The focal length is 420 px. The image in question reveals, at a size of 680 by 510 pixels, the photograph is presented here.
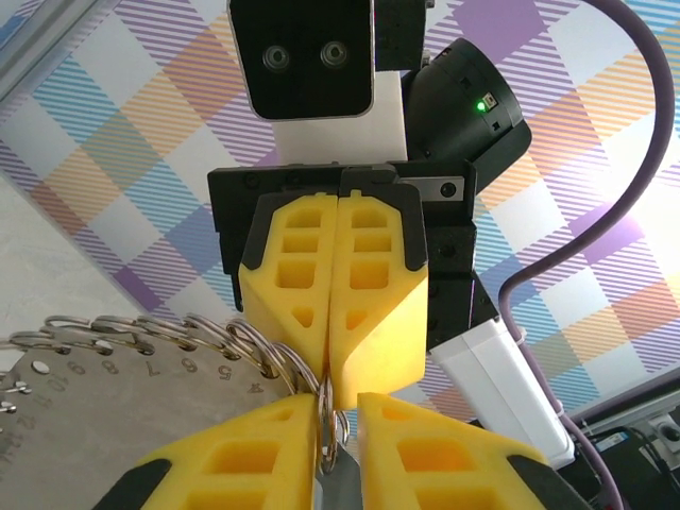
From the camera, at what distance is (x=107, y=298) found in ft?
1.972

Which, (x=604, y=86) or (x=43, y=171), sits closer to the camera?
(x=604, y=86)

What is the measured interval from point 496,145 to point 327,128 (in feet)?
0.357

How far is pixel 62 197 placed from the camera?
64.7 centimetres

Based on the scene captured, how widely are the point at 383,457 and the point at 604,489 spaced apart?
394mm

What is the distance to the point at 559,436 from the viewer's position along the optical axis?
32.3cm

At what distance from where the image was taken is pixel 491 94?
0.204m

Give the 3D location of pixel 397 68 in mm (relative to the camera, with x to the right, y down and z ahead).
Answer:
(22, -63, 140)

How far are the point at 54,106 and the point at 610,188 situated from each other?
0.816 m

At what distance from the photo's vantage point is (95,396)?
0.104 meters

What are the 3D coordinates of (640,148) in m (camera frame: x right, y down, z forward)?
(0.432, -0.153, 0.582)

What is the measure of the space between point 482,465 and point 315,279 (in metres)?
0.057

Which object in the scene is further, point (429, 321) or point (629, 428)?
point (629, 428)

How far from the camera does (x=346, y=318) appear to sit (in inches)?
3.80

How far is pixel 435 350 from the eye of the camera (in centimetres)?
27.9

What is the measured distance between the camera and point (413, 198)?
0.421 ft

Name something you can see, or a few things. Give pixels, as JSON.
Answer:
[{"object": "keyring", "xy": [260, 351]}]

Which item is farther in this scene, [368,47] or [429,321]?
[429,321]
